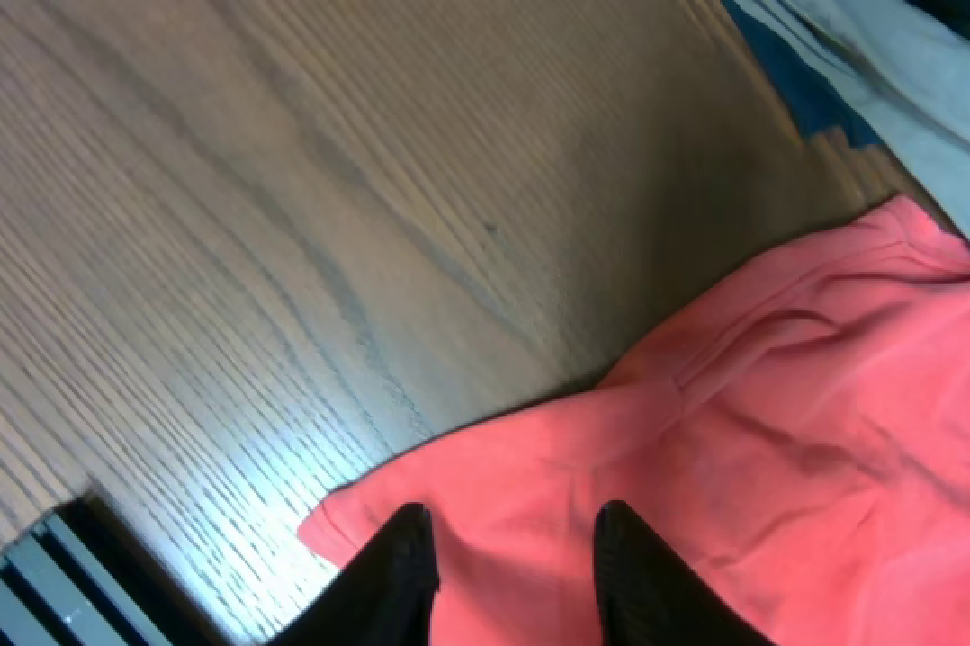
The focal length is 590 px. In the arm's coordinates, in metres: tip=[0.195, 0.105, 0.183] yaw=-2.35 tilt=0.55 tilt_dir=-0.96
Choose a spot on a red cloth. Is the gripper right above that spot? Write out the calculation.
Red cloth: at (832, 429)
Where the gripper would land: (468, 427)
Gap right in the picture ≈ 0.188 m
Gap up in the picture ≈ -0.001 m
Picture right, in the arm's axes = (cos(yaw), sin(yaw)) = (cos(-2.35), sin(-2.35)) = (-0.703, -0.711)
Picture up, in the arm's axes = (-sin(yaw), cos(yaw)) = (0.711, -0.703)
Move = gap right × picture right + gap up × picture up = 0.188 × (-0.703, -0.711) + (-0.001) × (0.711, -0.703) = (-0.133, -0.133) m
New position = tip + move = (0.195, 0.105) + (-0.133, -0.133) = (0.062, -0.028) m
Distance to move = √((-0.133)² + (-0.133)²) = 0.188 m
Lined up (within 0.02 m)? 0.188 ≥ 0.02, so no
